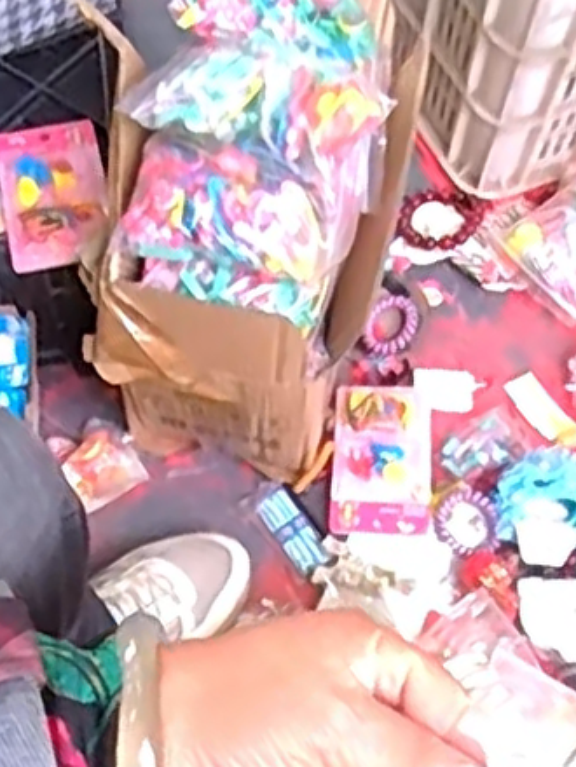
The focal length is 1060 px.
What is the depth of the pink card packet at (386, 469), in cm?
87.3
